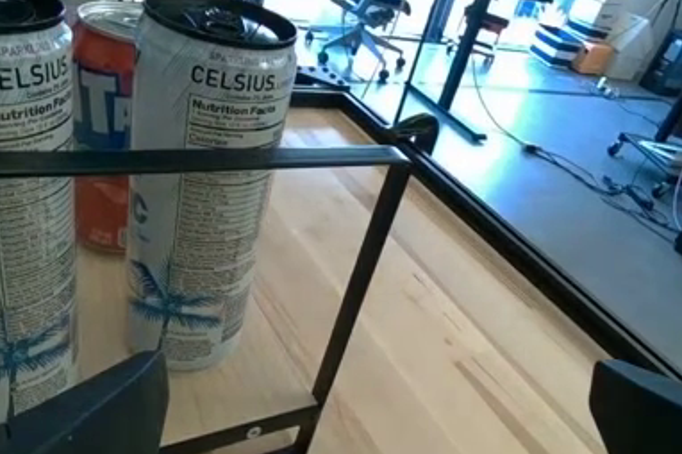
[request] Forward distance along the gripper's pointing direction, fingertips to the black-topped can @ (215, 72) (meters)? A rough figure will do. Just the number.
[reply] 0.11
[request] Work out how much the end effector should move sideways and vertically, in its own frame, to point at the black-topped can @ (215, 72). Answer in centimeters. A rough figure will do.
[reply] left 5 / up 5
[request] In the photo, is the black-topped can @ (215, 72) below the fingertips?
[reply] no
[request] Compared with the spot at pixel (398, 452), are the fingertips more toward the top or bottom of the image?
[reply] top
